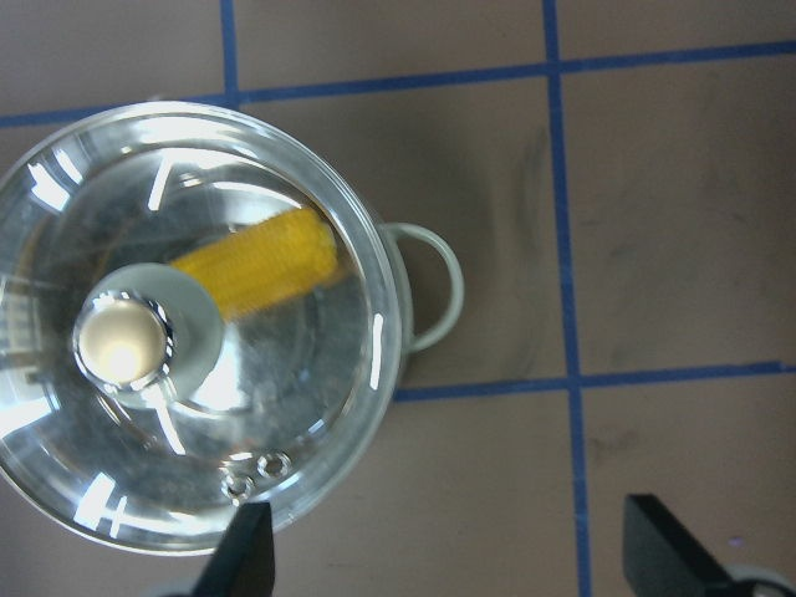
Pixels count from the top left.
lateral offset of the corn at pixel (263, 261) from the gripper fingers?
9.4 cm left
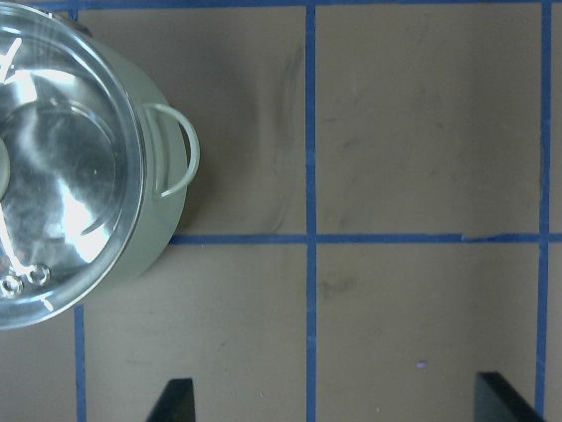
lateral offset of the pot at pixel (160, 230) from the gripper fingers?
12.9 cm left
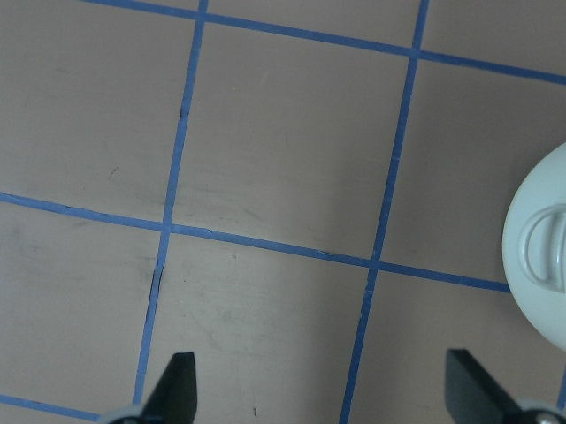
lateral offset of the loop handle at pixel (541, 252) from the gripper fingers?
20.3 cm right
